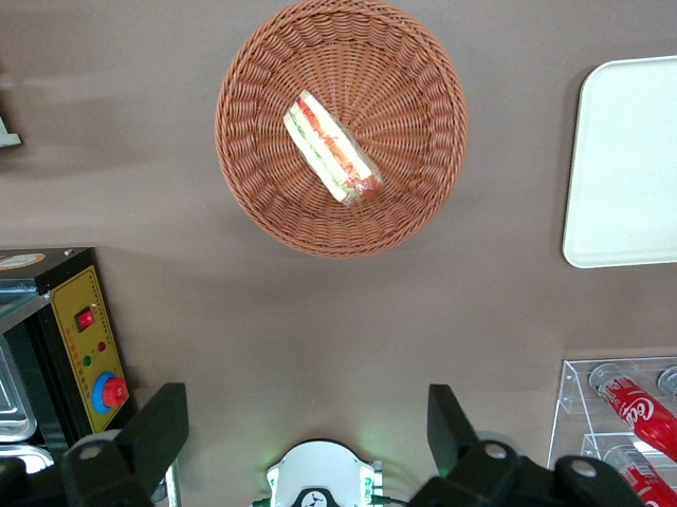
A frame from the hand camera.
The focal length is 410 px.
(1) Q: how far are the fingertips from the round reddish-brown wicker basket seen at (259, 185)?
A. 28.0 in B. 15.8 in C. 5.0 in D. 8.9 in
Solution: B
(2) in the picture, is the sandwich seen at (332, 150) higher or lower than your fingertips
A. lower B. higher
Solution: B
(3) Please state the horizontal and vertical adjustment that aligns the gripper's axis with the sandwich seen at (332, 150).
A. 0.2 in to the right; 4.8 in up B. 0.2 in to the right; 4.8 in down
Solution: A
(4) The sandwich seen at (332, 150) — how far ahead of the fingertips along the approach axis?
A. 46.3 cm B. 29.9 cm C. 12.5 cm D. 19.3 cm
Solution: B
